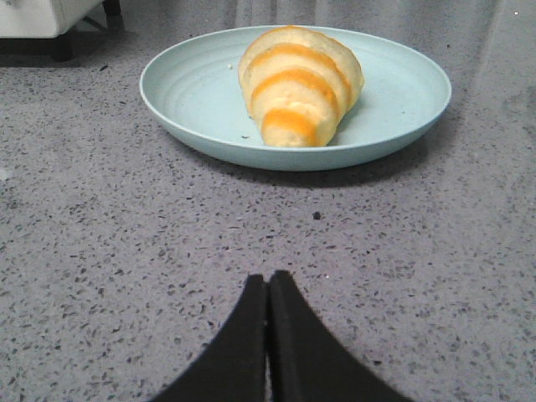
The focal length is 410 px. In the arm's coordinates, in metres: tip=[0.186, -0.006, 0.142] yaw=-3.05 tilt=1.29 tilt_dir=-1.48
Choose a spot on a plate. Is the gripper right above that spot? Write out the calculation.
Plate: pixel (193, 93)
Spot straight below the gripper: (276, 373)
Error right in the picture ≈ -0.054 m
Error up in the picture ≈ 0.212 m
Picture right, in the arm's axes = (cos(yaw), sin(yaw)) = (cos(-3.05), sin(-3.05)) = (-0.996, -0.091)
Picture up, in the arm's axes = (-sin(yaw), cos(yaw)) = (0.091, -0.996)
Move = error right × picture right + error up × picture up = -0.054 × (-0.996, -0.091) + 0.212 × (0.091, -0.996) = (0.073, -0.206) m
New position = tip + move = (0.186, -0.006) + (0.073, -0.206) = (0.259, -0.212) m
Distance to move = √(0.073² + (-0.206)²) = 0.219 m
Lined up (within 0.02 m)? 0.219 ≥ 0.02, so no
